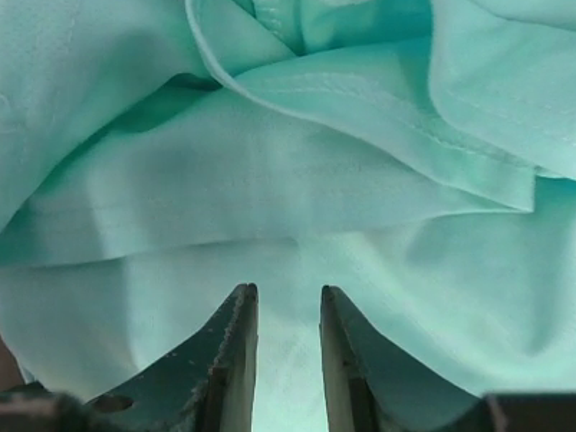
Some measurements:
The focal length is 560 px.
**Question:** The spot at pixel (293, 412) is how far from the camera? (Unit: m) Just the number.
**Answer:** 0.197

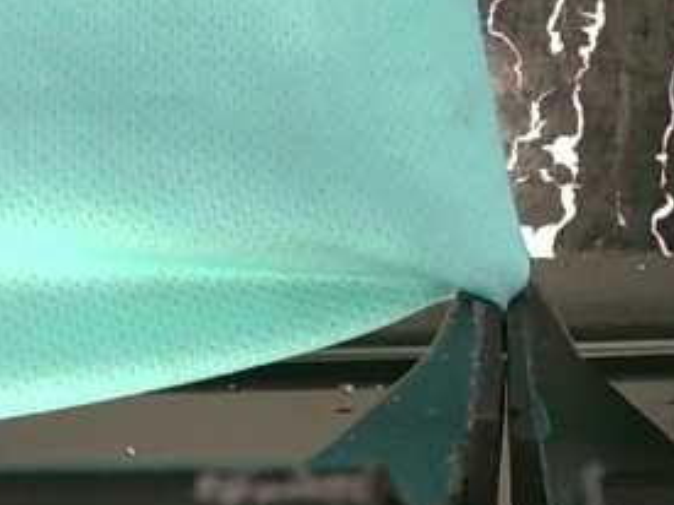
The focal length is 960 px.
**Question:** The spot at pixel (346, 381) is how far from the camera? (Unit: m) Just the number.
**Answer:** 0.306

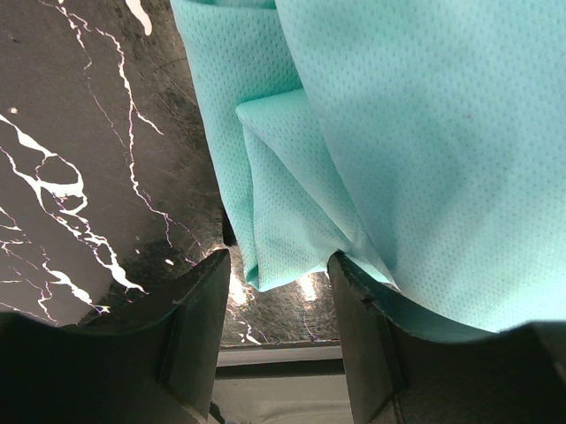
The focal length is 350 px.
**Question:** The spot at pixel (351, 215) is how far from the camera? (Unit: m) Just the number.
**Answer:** 0.123

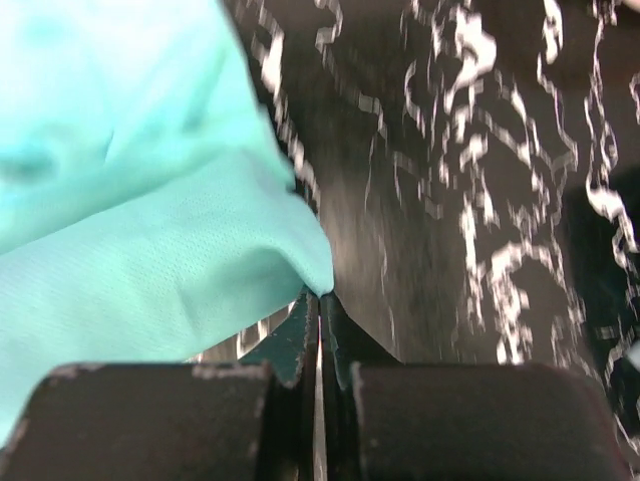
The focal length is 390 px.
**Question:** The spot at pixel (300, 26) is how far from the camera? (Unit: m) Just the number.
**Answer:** 0.232

